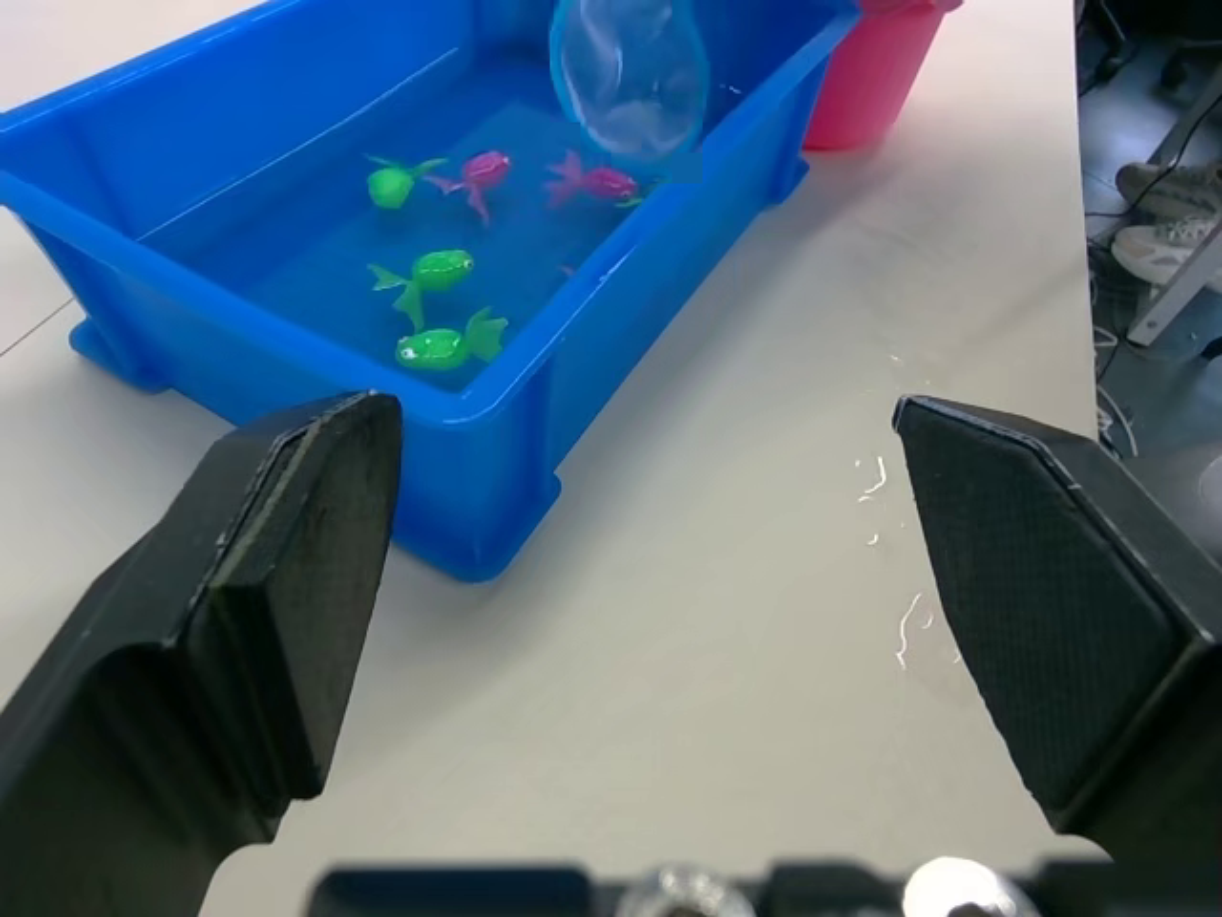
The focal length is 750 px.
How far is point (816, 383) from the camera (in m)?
0.270
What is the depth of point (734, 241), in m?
0.309
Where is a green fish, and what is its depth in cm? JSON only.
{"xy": [443, 348], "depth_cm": 24.3}
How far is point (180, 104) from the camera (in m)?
0.242
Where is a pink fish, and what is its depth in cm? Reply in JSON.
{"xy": [604, 182], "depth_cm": 31.3}
